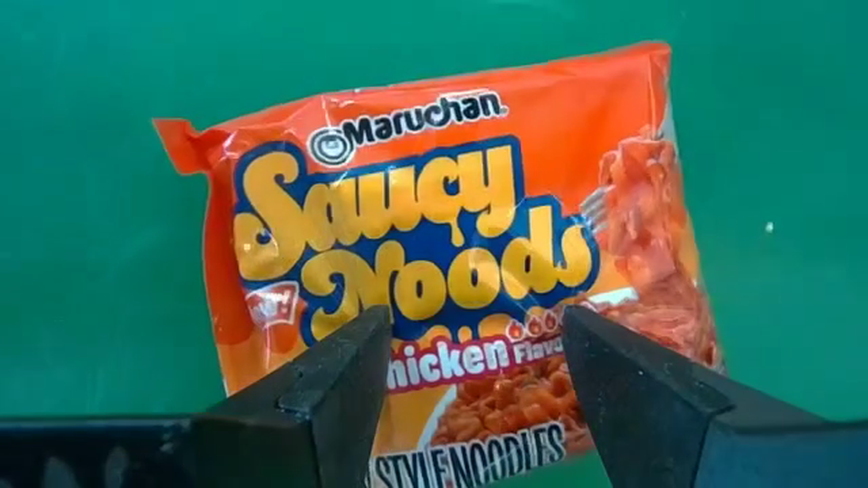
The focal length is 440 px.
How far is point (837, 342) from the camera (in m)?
0.16
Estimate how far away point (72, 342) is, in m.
0.13
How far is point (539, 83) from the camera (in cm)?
11.5
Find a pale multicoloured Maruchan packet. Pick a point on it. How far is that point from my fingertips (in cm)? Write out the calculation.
Where the fingertips would meet: pixel (478, 324), depth ≈ 11.0 cm
Pale multicoloured Maruchan packet: pixel (463, 198), depth ≈ 11.0 cm
Ahead = object depth - fingertip depth = 11.0 - 11.0 = 0.0 cm
Right of the fingertips ≈ -0.4 cm
Down from the fingertips ≈ -3.1 cm
Total distance = √(ahead² + right² + down²) = √(0.0² + (-0.4)² + (-3.1)²) = 3.1 cm
